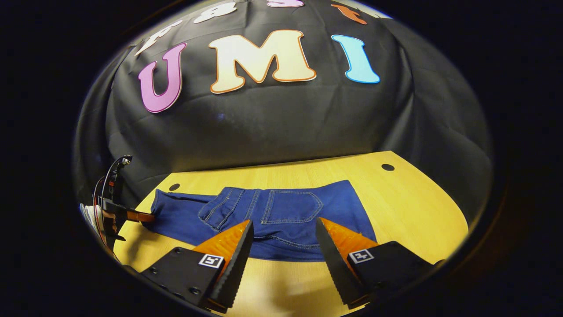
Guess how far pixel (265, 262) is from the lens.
7.7 inches.

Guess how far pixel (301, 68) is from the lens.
14.2 inches.

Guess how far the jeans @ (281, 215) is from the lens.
11.7 inches.

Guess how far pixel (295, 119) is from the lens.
18.0 inches.

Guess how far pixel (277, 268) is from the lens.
7.2 inches.

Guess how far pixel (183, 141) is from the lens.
17.7 inches.

